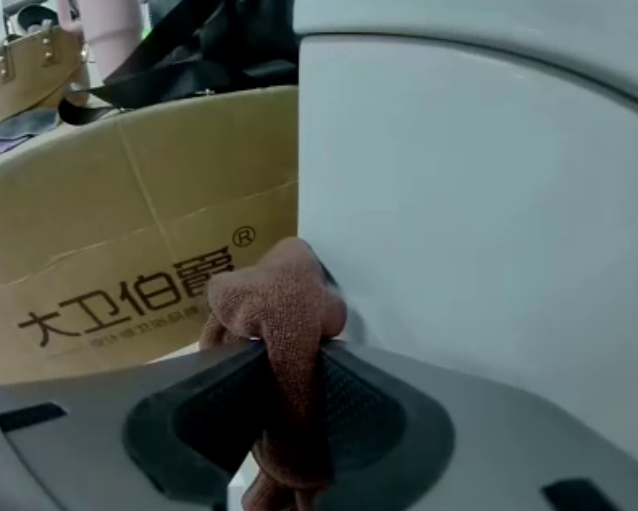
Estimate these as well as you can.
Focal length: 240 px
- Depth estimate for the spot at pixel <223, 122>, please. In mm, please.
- 199mm
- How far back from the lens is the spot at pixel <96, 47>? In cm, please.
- 17.4cm
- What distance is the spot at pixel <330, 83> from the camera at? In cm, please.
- 9.3cm
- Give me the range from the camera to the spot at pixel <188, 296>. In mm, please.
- 332mm
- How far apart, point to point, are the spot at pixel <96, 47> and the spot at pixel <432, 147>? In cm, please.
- 42.6cm
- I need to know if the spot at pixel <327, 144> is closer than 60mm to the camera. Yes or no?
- no
